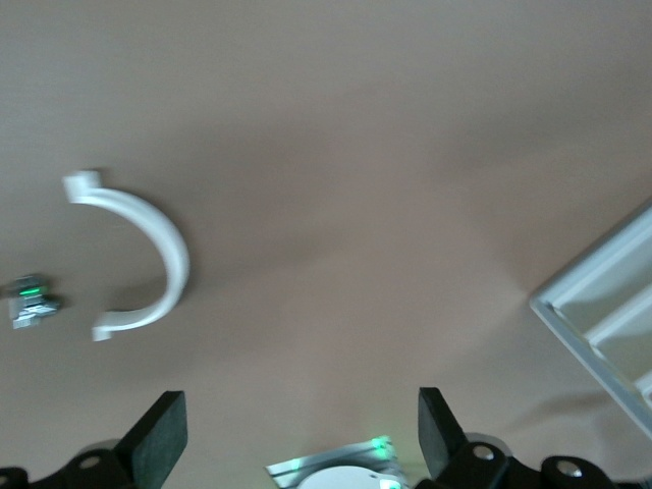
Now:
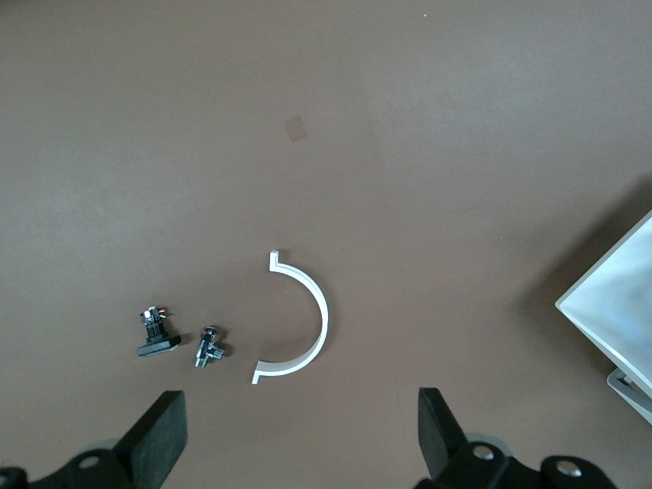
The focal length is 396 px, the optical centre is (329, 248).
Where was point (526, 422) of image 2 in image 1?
[439, 347]
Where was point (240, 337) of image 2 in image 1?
[74, 285]
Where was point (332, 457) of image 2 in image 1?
[223, 399]
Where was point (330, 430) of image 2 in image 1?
[215, 374]
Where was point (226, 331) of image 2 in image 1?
[52, 280]
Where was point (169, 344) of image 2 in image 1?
out of view
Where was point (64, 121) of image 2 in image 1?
out of view
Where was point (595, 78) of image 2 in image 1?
out of view
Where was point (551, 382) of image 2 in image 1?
[470, 306]
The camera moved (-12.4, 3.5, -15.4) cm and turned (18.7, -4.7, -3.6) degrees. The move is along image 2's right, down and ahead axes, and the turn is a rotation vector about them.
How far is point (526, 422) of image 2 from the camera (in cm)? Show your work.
Same point in image 1: (439, 347)
Lens distortion: small
Without the rotation = (439, 347) rotated by (-18.7, 4.7, 3.6) degrees = (484, 518)
Shift in y = 518 - 422 = 96 px
Pixels from centre = 518 - 248 = 270 px
Depth = (focal length * move down - pixels from centre * move ahead) / shift = (396 * 3.5 - 270 * (-15.4)) / 96 = (1386 - (-4158)) / 96 = 5544 / 96 = 57.8 cm
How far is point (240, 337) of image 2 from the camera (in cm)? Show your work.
Same point in image 1: (74, 285)
Lens distortion: small
Without the rotation = (74, 285) rotated by (-18.7, 4.7, 3.6) degrees = (94, 403)
Shift in x = 94 - 240 = -146 px
Pixels from centre = 94 - 329 = -235 px
Depth = (focal length * move right - pixels from centre * move ahead) / shift = (396 * (-12.4) - (-235) * (-15.4)) / (-146) = (-4910.4 - 3619) / (-146) = -8529.4 / (-146) = 58.4 cm
